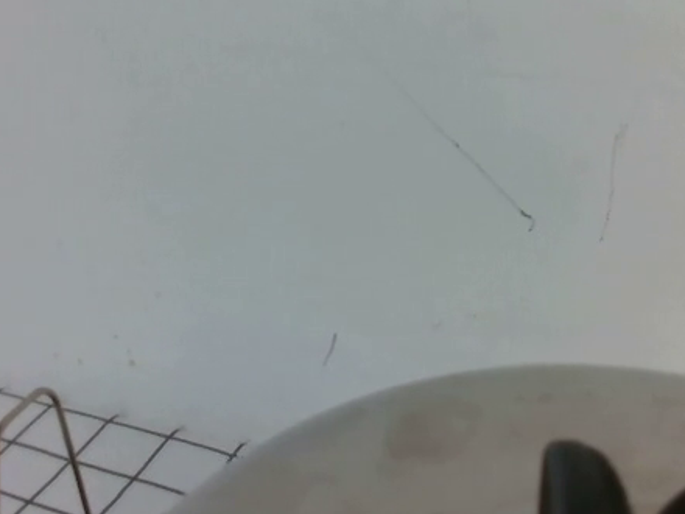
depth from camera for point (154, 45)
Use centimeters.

51.8 centimeters.

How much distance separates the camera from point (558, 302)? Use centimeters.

49.2 centimeters.

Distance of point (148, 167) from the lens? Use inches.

22.1 inches.

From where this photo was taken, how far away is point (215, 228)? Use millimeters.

562 millimeters.

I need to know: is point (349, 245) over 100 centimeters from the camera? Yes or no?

No.

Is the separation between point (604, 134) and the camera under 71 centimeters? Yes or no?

Yes.

